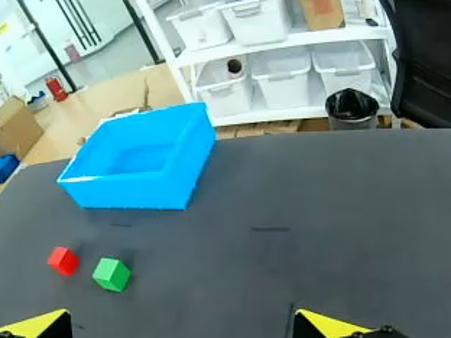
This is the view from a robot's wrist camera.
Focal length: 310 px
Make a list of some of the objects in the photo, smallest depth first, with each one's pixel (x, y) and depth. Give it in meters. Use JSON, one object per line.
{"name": "green cube", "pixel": [109, 273], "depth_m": 0.350}
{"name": "red cube", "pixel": [65, 262], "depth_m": 0.410}
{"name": "blue plastic bin", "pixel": [151, 159], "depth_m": 0.537}
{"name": "white metal shelf", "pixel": [298, 36], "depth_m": 1.136}
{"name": "black trash can", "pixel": [350, 109], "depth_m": 1.245}
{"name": "white storage bin", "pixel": [205, 26], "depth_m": 1.292}
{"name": "white storage bin", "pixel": [340, 65], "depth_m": 1.329}
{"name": "white storage bin", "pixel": [281, 75], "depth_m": 1.341}
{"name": "white storage bin", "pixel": [224, 94], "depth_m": 1.534}

